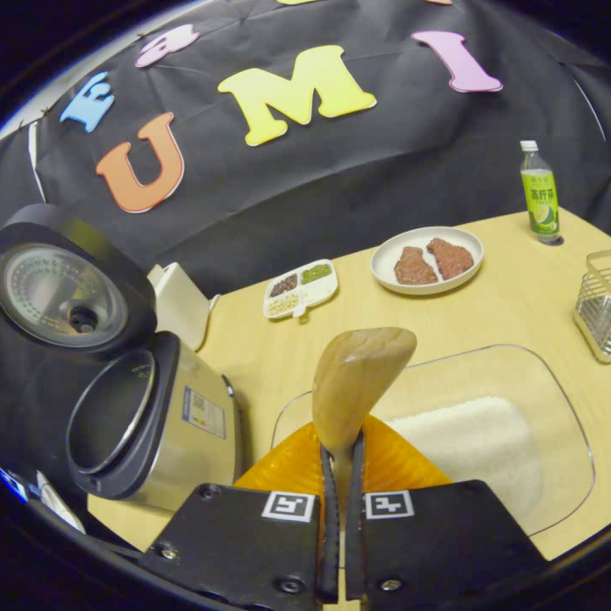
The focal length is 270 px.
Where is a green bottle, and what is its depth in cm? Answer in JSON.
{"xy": [537, 176], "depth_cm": 31.0}
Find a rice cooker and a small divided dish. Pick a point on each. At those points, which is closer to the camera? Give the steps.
Rice cooker: at (153, 434), depth ≈ 15.7 cm
Small divided dish: at (304, 287), depth ≈ 54.6 cm
Depths: 15.7 < 54.6
Closer to the camera: rice cooker
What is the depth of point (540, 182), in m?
0.312
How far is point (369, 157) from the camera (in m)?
0.568
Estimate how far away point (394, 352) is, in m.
0.087
